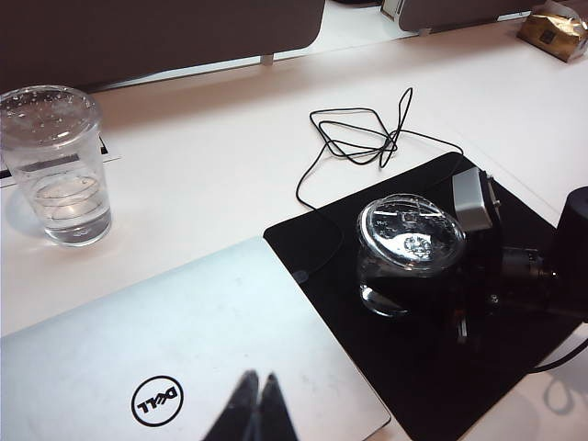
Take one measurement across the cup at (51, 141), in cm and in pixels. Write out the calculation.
True span ≈ 16.1 cm
Edges: (46, 85), (61, 244)
Apparent span = sqrt((61 - 46)^2 + (244 - 85)^2) = 160 px
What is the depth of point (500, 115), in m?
0.76
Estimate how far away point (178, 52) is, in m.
0.64
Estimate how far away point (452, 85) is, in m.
0.81
